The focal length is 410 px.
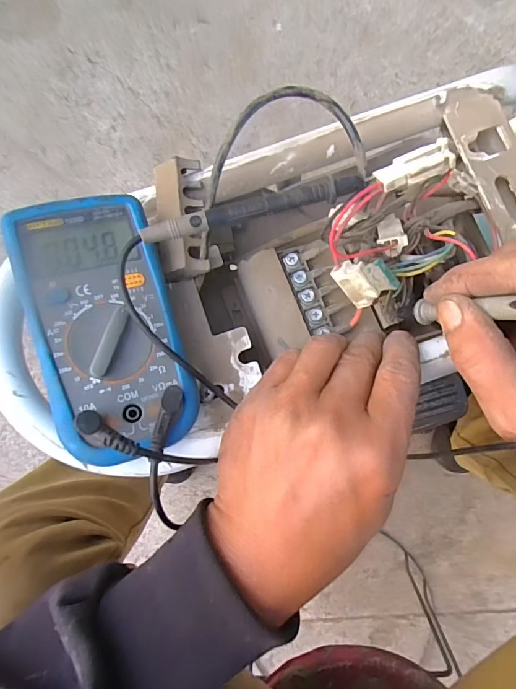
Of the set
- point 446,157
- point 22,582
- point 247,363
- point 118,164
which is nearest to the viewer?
point 446,157

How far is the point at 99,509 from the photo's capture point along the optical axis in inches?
14.85

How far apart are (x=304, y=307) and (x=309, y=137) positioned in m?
0.10

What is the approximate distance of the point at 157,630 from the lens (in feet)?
0.62

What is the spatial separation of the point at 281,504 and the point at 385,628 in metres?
0.67

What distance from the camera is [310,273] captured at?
265 millimetres

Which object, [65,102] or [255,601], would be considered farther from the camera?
[65,102]

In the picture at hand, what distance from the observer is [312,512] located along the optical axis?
0.18 m

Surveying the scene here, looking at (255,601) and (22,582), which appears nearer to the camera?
(255,601)

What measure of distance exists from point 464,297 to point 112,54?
86.9 cm

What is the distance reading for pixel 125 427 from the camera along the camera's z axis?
0.643 feet

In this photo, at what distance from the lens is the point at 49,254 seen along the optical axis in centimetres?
20.9

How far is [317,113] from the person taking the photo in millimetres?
732

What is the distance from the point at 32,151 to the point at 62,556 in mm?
757

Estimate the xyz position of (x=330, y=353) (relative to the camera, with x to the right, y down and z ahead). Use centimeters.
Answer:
(3.7, 0.5, 21.0)

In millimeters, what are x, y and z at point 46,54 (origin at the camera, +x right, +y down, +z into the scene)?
(-405, -554, 787)

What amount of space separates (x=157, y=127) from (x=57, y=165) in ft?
0.66

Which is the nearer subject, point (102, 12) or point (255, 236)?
point (255, 236)

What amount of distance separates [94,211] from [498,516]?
2.521ft

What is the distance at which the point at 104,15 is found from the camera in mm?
780

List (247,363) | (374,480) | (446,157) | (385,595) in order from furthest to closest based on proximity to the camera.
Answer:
(385,595), (247,363), (446,157), (374,480)

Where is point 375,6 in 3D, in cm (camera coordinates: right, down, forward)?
(20.8, -59.7, 72.9)

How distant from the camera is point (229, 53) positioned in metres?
0.75
